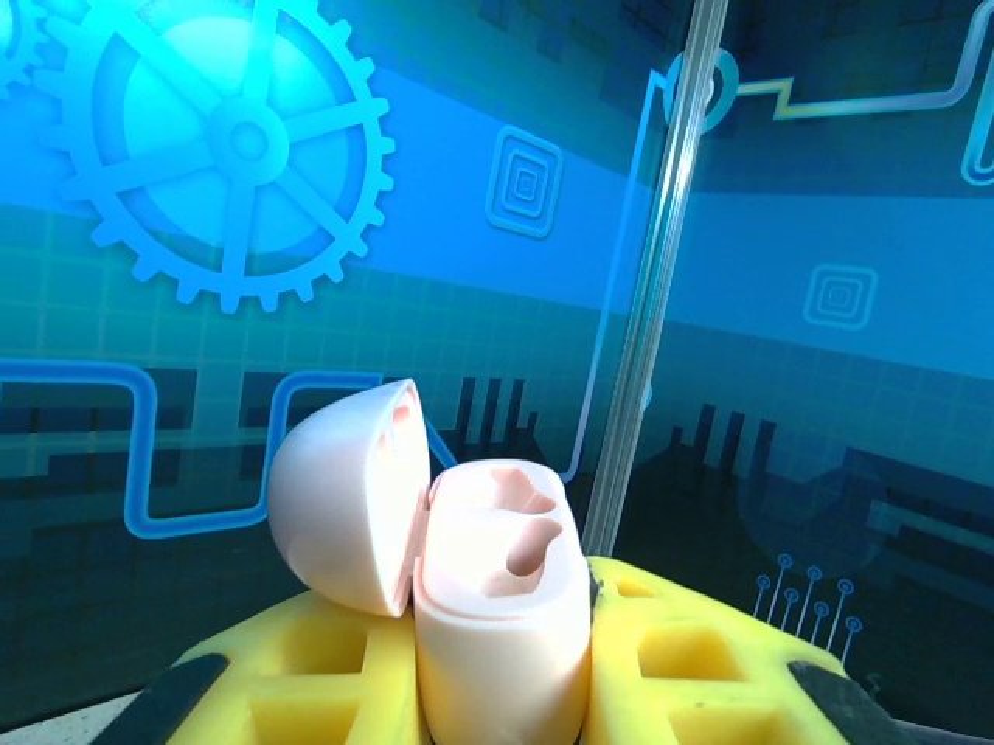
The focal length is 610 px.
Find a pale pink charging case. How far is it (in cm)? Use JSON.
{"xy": [490, 621], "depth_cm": 6.0}
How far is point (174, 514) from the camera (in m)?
0.528
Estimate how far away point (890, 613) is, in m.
0.691
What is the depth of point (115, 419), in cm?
48.2
